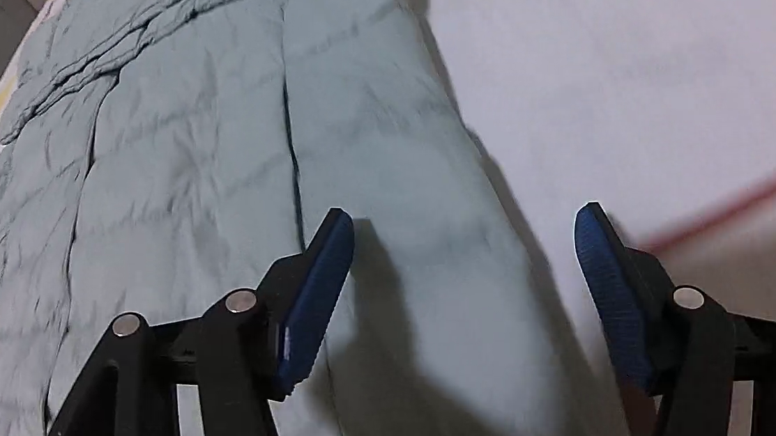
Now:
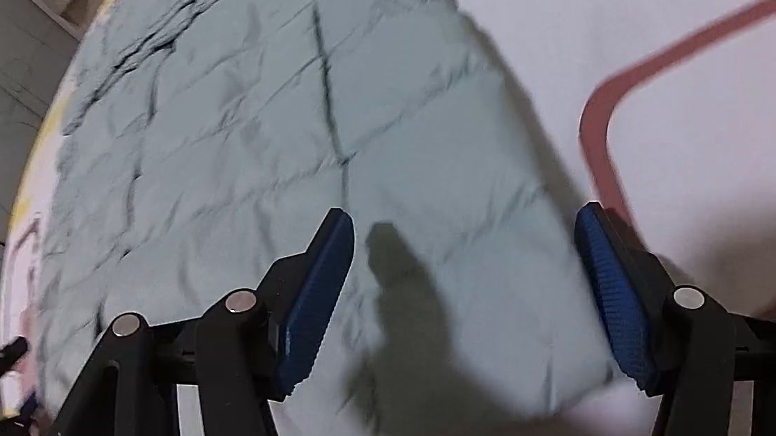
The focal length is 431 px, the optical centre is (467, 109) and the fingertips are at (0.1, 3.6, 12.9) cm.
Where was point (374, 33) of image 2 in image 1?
[359, 147]
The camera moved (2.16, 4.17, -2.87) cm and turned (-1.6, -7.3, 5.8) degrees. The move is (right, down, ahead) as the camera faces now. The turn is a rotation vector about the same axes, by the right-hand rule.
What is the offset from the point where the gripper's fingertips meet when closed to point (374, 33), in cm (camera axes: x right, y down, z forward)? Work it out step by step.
Match in image 1: (359, 147)
Lens distortion: small
Without the rotation = (359, 147) rotated by (1.6, 7.3, -5.8) degrees = (420, 142)
Disparity in y = 142 − 33 = 109 px
Pixels from centre = 142 − 109 = 33 px
Depth = (focal length × move down − pixels from centre × move ahead) / disparity = (431 × 4.17 − 33 × (-2.87)) / 109 = (1797.27 − (-94.71)) / 109 = 1891.98 / 109 = 17.4 cm
Right of the camera = (x − centre x) × depth / focal length = (374 − 467) × 17.4 / 431 = -3.8 cm
Down from the camera = (y − centre y) × depth / focal length = (33 − 109) × 17.4 / 431 = -3.1 cm
From the fingertips = (right, down, depth) − fingertips = (-3.8, -3.1, 17.4) − (0.1, 3.6, 12.9) = (-3.9, -6.7, 4.5) cm
Between the fingers? no
